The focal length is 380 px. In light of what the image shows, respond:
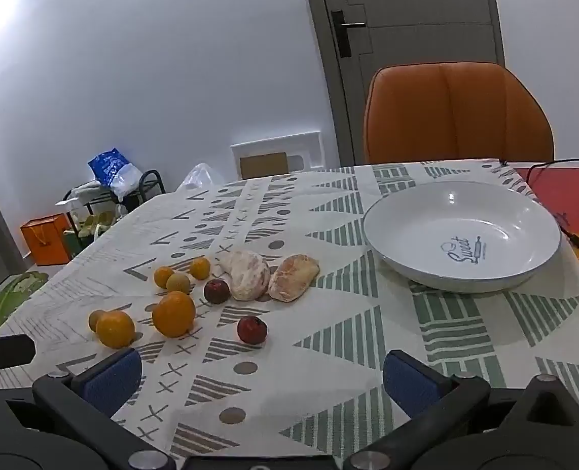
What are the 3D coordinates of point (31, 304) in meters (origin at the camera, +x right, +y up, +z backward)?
(-0.356, -0.092, -0.430)

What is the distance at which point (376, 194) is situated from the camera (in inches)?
20.62

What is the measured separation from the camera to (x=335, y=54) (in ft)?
5.35

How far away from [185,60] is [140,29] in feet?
1.06

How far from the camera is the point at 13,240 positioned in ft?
7.61

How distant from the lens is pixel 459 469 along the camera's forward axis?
0.05 meters

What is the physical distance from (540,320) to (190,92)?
1902 millimetres

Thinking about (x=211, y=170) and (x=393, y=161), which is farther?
(x=211, y=170)

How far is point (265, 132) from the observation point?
1.87 m

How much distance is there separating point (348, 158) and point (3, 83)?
7.636ft

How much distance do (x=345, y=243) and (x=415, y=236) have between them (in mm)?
80

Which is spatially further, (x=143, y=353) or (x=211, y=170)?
(x=211, y=170)

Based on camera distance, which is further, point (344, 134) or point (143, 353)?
point (344, 134)

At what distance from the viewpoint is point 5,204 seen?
2.26m

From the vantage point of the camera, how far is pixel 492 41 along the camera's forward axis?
1.44 m

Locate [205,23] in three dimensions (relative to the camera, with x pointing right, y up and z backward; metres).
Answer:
(-0.396, 1.059, -1.636)

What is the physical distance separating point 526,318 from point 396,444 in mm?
272

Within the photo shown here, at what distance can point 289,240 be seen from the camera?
447 mm

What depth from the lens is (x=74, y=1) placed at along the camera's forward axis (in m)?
1.60

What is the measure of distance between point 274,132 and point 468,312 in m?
1.69

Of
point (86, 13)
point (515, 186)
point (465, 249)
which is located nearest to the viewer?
point (465, 249)

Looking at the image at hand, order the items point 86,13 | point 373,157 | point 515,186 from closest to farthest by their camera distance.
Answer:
1. point 515,186
2. point 373,157
3. point 86,13

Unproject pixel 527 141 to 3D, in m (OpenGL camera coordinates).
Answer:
(0.562, 0.228, -0.747)
